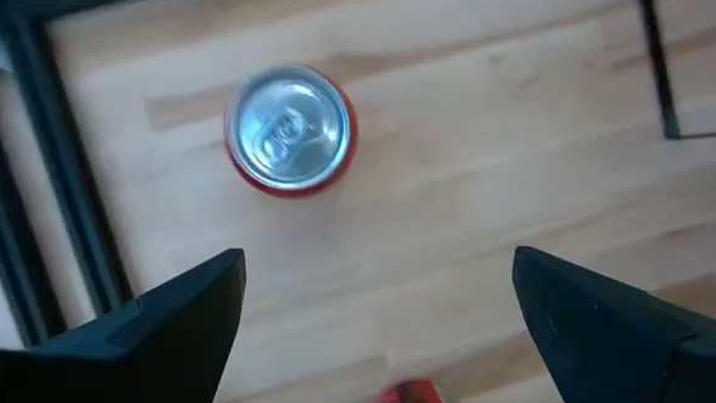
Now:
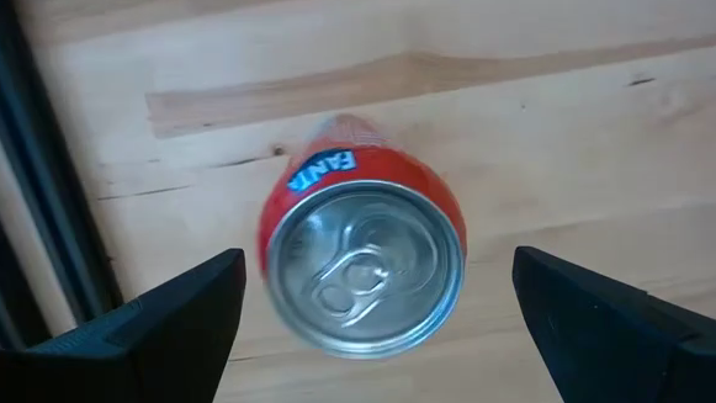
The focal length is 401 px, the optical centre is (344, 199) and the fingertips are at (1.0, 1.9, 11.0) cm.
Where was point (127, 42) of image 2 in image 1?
[133, 65]
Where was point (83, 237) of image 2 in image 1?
[94, 212]
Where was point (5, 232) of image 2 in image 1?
[31, 218]
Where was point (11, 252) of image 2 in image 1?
[33, 237]
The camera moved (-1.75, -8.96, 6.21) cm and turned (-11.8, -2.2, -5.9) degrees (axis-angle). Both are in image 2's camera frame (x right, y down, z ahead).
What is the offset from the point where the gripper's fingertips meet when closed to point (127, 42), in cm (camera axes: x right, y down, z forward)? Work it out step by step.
Same point in image 1: (133, 65)
Lens distortion: small
Without the rotation = (133, 65) rotated by (11.8, 2.2, 5.9) degrees = (152, -54)
Parallax in y = -54 - 42 = -96 px
Pixels from centre = -54 - 199 = -253 px
Depth = (focal length * move down - pixels from centre * move ahead) / parallax = (401 * (-8.96) - (-253) * 6.21) / (-96) = (-3592.96 - (-1571.13)) / (-96) = -2021.83 / (-96) = 21.1 cm
Right of the camera ~ -11.6 cm
Down from the camera ~ -8.3 cm
From the fingertips = (right, down, depth) - fingertips = (-11.6, -8.3, 21.1) - (1.0, 1.9, 11.0) = (-12.6, -10.2, 10.1) cm
Would the fingertips close on that exact spot? no
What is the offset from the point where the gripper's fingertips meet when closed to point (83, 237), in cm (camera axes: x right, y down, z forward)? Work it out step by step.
Same point in image 1: (94, 212)
Lens distortion: small
Without the rotation = (94, 212) rotated by (11.8, 2.2, 5.9) degrees = (114, 104)
Parallax in y = 104 - 237 = -133 px
Pixels from centre = 104 - 199 = -95 px
Depth = (focal length * move down - pixels from centre * move ahead) / parallax = (401 * (-8.96) - (-95) * 6.21) / (-133) = (-3592.96 - (-589.95)) / (-133) = -3003.01 / (-133) = 22.6 cm
Right of the camera ~ -14.9 cm
Down from the camera ~ 2.2 cm
From the fingertips = (right, down, depth) - fingertips = (-14.9, 2.2, 22.6) - (1.0, 1.9, 11.0) = (-15.9, 0.3, 11.6) cm
Would the fingertips close on that exact spot? no
